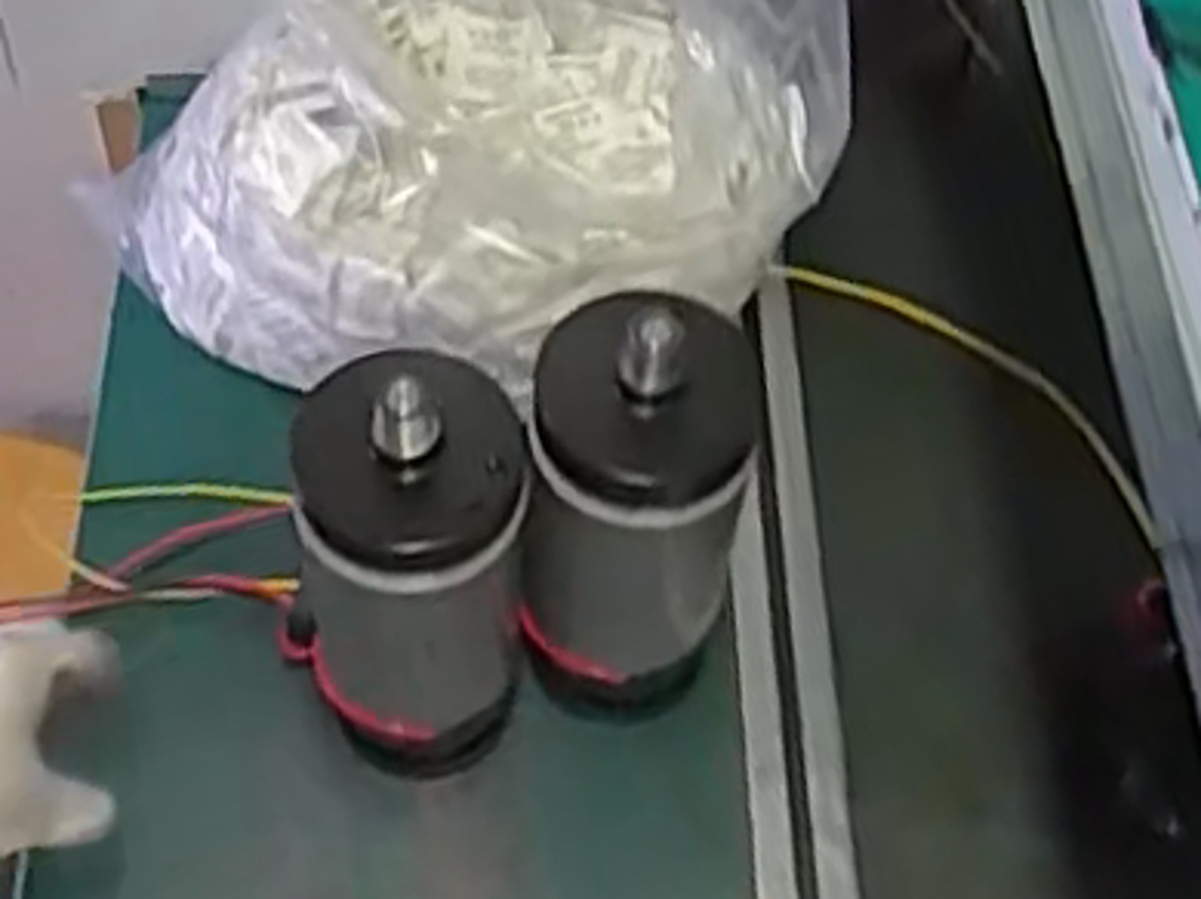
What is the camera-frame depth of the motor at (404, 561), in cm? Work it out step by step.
Edge pixels: (417, 350), (401, 764)
Physical size parallel to the image plane ~ 15.9 cm
Size in the image = sqrt((417 - 401)**2 + (764 - 350)**2) = 414 px
Focal length ~ 1740 px
Distance from the camera = focal length * physical size / size in the image = 1740 * 15.9 / 414 = 66.8 cm
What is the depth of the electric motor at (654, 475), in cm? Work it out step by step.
Edge pixels: (649, 291), (627, 708)
Physical size parallel to the image plane ~ 16.4 cm
Size in the image = sqrt((649 - 627)**2 + (708 - 291)**2) = 418 px
Distance from the camera = focal length * physical size / size in the image = 1740 * 16.4 / 418 = 68.3 cm
